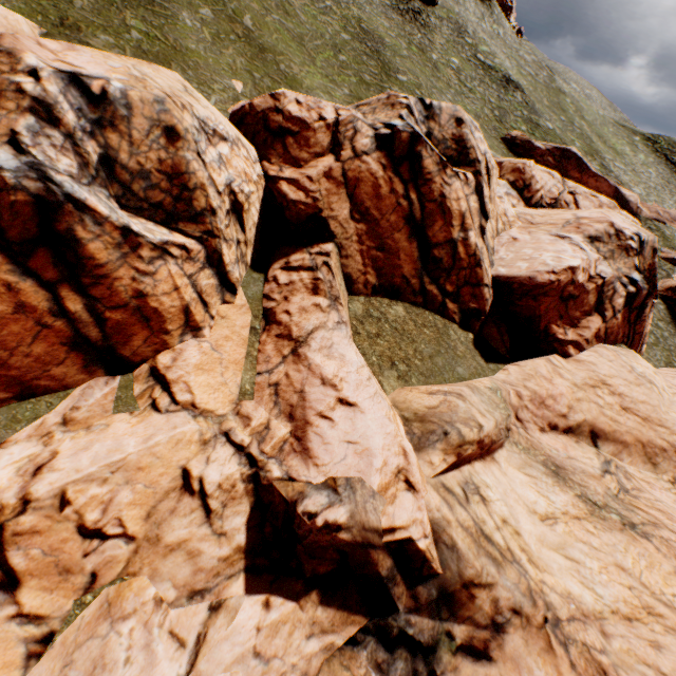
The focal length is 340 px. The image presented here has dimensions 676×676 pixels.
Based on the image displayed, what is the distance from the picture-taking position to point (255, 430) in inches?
462

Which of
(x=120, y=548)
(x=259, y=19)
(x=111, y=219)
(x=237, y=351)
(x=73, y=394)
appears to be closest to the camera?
(x=120, y=548)

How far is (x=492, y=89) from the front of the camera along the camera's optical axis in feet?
139

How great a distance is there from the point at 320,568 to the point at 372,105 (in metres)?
22.0

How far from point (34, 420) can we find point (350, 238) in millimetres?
14065

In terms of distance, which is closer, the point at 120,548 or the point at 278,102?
the point at 120,548

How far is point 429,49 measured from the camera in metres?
40.8

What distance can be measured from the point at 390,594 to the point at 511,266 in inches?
720

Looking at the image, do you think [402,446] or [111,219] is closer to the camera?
[111,219]

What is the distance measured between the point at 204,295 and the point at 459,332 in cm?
1354

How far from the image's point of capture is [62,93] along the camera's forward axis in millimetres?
9516

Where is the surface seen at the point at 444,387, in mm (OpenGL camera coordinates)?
(4760, -2202, -15156)

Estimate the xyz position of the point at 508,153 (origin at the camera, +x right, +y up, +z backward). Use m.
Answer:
(18.59, 20.09, -36.84)

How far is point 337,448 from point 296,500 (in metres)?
2.13

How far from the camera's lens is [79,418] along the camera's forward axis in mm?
10414

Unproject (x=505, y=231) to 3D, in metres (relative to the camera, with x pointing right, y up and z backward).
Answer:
(11.90, 7.55, -24.03)

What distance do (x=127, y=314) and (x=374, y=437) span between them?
918 centimetres

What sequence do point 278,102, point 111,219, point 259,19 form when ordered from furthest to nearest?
point 259,19
point 278,102
point 111,219

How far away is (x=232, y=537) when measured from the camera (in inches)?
401

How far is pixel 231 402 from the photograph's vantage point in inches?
495

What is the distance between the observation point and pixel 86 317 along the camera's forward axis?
33.6 ft

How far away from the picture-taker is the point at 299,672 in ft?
29.2

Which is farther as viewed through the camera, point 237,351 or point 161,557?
point 237,351
